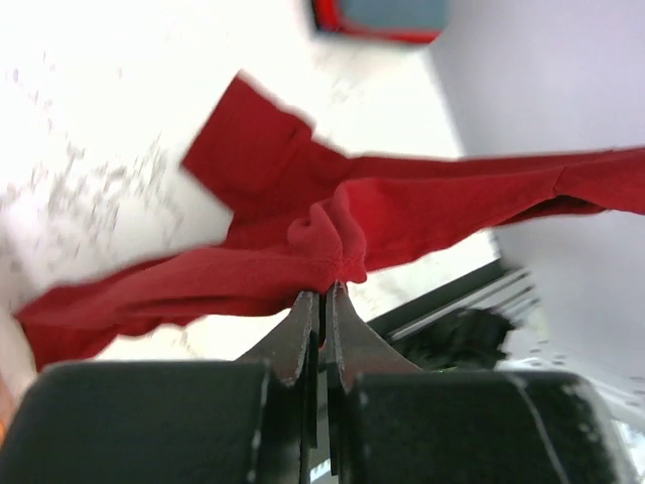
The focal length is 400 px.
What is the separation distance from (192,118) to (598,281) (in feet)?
2.462

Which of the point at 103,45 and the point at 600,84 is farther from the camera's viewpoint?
the point at 600,84

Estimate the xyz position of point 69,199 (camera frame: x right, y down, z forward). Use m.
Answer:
(-0.303, -0.052, 0.458)

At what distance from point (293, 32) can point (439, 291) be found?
0.516m

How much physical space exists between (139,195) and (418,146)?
0.501 metres

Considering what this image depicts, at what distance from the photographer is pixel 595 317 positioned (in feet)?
2.445

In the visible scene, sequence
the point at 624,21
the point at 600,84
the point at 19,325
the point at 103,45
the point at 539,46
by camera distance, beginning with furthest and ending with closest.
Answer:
the point at 539,46 → the point at 600,84 → the point at 624,21 → the point at 103,45 → the point at 19,325

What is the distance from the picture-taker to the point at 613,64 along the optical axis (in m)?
0.619

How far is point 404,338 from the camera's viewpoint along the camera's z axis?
0.648 m

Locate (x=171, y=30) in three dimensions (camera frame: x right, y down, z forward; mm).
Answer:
(-223, -303, 558)

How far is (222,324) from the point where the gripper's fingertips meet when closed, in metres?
0.402

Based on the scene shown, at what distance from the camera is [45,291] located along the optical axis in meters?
0.428

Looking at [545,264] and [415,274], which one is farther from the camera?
[545,264]

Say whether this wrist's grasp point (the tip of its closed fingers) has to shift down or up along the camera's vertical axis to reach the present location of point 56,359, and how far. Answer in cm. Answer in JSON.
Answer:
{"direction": "down", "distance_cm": 10.4}

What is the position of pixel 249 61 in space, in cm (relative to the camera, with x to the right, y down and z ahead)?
(-12.2, -28.3, 61.0)

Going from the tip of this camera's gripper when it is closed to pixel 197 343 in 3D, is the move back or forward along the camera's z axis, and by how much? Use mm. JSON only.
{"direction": "forward", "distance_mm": 348}

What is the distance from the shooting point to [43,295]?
1.387ft

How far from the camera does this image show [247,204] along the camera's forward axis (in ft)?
1.830

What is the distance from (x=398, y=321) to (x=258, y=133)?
373 millimetres

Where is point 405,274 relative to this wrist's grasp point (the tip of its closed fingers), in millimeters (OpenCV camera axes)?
(135, 35, 531)

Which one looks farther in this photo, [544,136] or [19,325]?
[544,136]

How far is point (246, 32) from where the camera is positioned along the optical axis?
0.617 meters

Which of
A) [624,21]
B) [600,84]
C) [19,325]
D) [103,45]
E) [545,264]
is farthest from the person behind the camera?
[545,264]

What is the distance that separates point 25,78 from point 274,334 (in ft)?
1.788

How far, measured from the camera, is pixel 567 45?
2.176ft

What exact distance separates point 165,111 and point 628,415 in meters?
0.699

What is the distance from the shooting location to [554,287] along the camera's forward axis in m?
0.795
